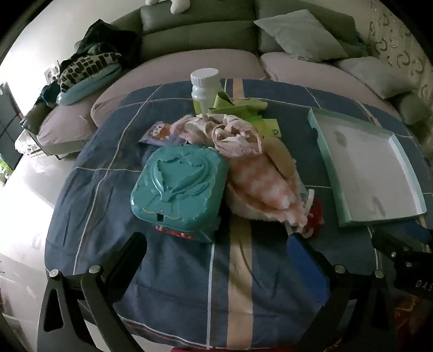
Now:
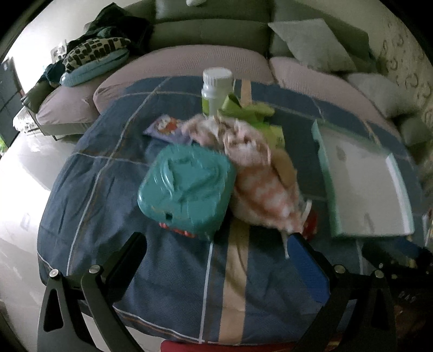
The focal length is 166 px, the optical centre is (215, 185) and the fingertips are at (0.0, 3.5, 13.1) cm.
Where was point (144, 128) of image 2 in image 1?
[139, 137]
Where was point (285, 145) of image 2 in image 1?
[281, 137]
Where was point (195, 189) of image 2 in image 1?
[184, 187]
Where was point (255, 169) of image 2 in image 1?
[248, 162]
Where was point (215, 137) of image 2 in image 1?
[204, 134]
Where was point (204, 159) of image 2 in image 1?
[193, 156]
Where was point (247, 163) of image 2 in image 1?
[238, 155]
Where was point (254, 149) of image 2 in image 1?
[244, 140]
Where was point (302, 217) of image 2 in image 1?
[306, 207]
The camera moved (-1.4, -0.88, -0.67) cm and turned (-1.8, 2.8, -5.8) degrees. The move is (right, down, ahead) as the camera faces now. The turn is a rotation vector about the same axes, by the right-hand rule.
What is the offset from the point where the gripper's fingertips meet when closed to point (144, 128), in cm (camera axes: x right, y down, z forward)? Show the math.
Same point in image 1: (139, 137)
Lens distortion: significant, but it mostly cancels in the depth
Corrected for the turn = (139, 137) rotated by (1.8, -2.8, 5.8) degrees = (134, 122)
Disparity in x = 134 − 144 = -10 px
Pixels from centre = 134 − 215 = -81 px
Depth = (focal length × move right − pixels from centre × move ahead) ÷ disparity = (166 × (-1.4) − (-81) × (-0.67)) ÷ (-10) = (-232.4 − 54.27) ÷ (-10) = -286.67 ÷ (-10) = 28.7 cm
Right of the camera ≈ -13.9 cm
Down from the camera ≈ -11.0 cm
Offset = (right, down, depth) − fingertips = (-13.9, -11.0, 28.7) − (0.0, 3.5, 13.1) = (-13.9, -14.5, 15.6) cm
Is that point where the fingertips would close? no
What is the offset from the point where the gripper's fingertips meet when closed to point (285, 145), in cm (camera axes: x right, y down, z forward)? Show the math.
Same point in image 1: (281, 137)
Lens distortion: small
Corrected for the turn = (281, 137) rotated by (1.8, -2.8, 5.8) degrees = (277, 139)
Disparity in x = 277 − 285 = -8 px, too small to triangulate
Depth by eye ≈ 27.3 cm
Right of the camera ≈ 12.4 cm
Down from the camera ≈ -7.2 cm
Offset = (right, down, depth) − fingertips = (12.4, -7.2, 27.3) − (0.0, 3.5, 13.1) = (12.4, -10.7, 14.2) cm
Is that point where the fingertips would close? no
